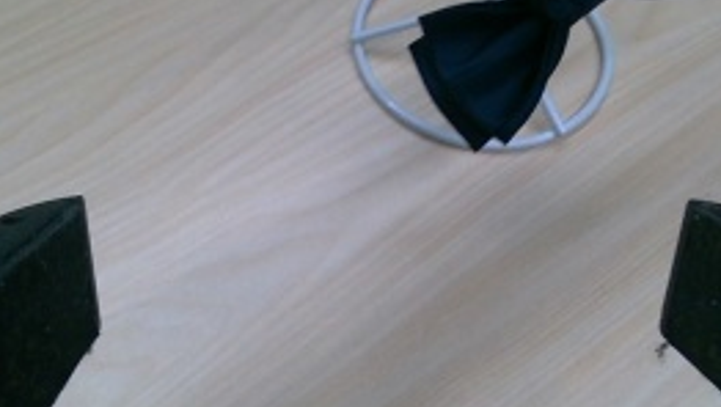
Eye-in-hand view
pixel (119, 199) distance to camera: 27.3 centimetres
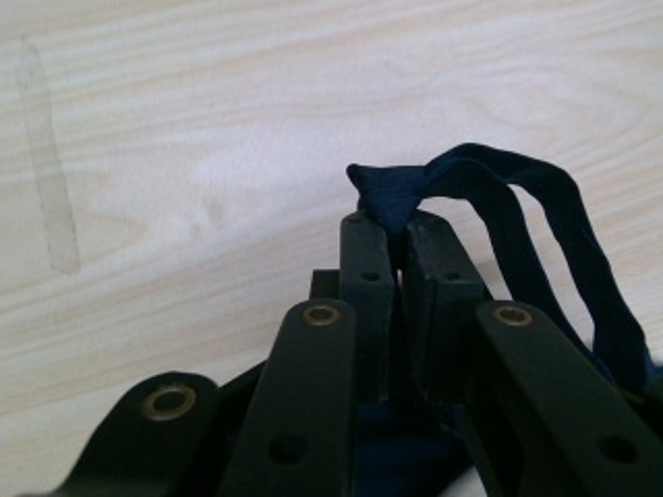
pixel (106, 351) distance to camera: 15.2 centimetres
